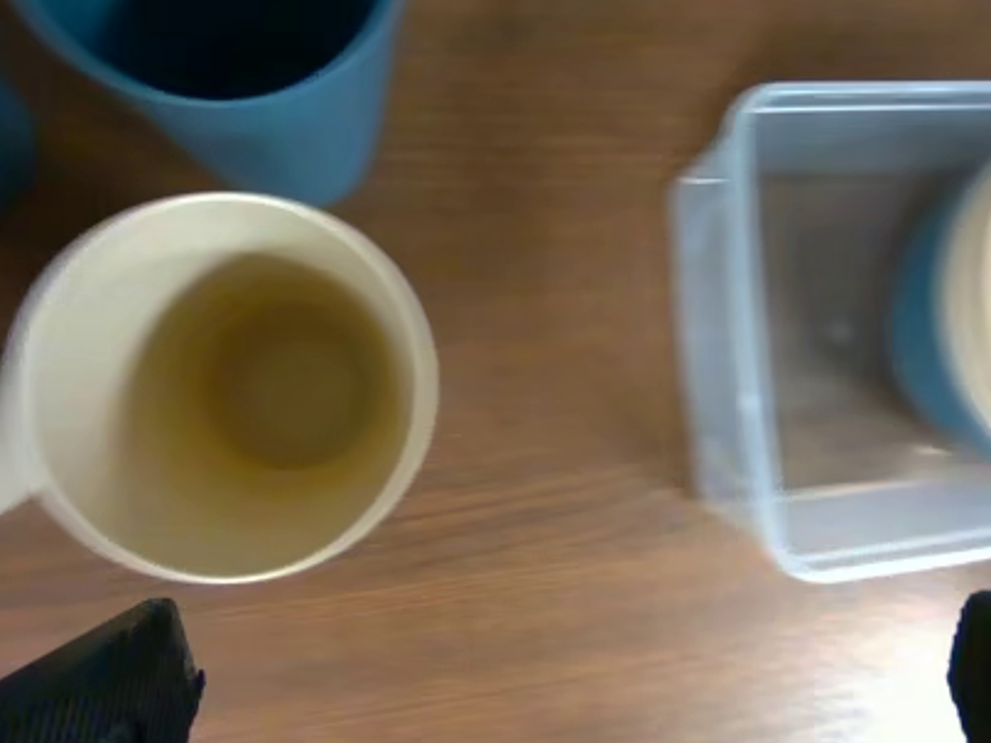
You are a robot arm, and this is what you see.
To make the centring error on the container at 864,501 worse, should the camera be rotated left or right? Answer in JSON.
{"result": "left"}
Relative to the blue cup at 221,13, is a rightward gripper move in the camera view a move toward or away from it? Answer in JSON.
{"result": "away from"}
